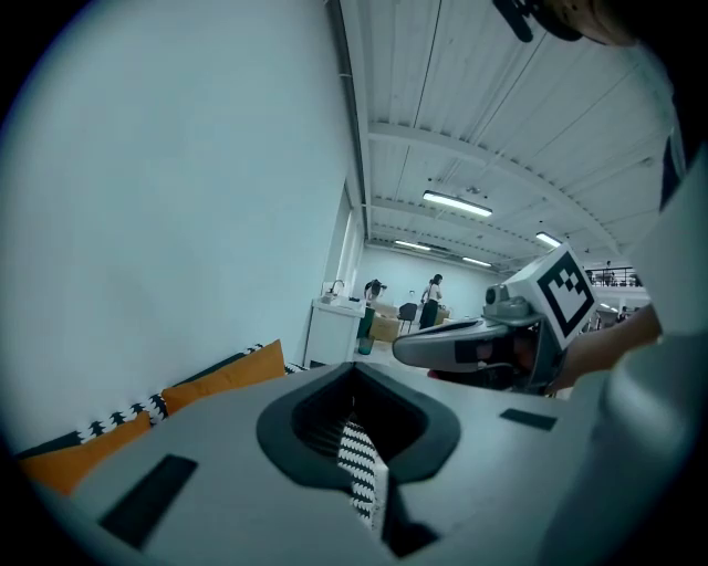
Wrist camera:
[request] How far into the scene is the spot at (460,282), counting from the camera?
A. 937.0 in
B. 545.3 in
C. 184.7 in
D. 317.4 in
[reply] C. 184.7 in
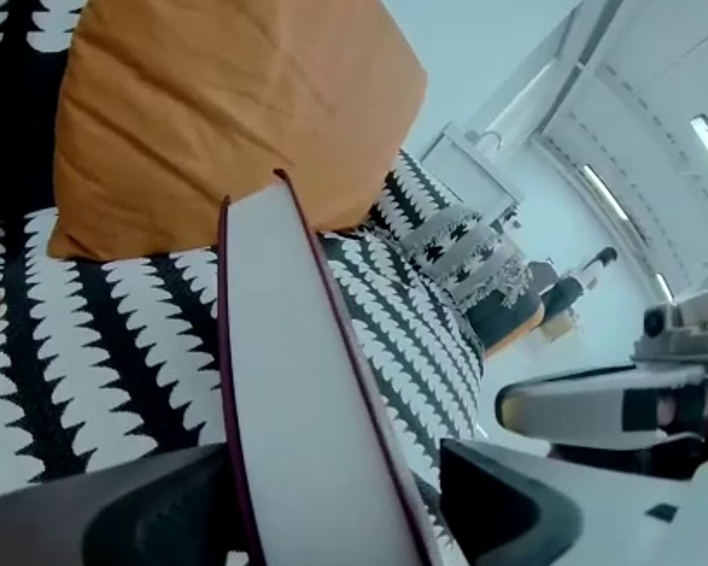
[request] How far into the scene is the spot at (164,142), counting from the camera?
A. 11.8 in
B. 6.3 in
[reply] B. 6.3 in
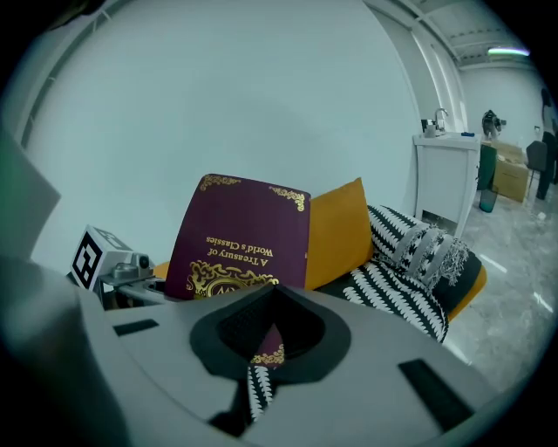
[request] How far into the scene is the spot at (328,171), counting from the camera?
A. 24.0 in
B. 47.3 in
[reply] A. 24.0 in
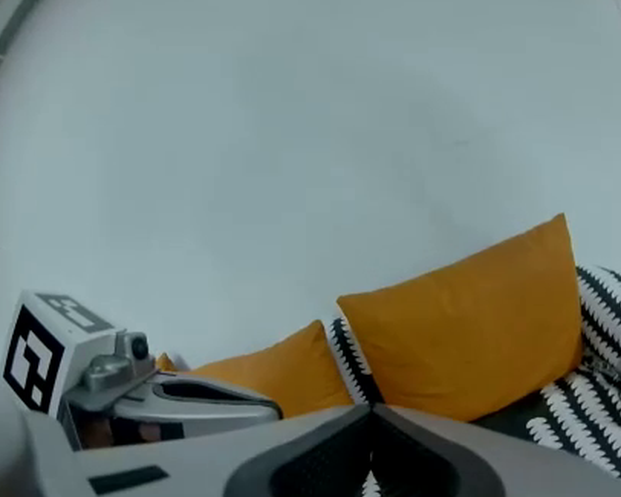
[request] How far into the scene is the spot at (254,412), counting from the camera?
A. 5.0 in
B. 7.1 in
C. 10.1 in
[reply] A. 5.0 in
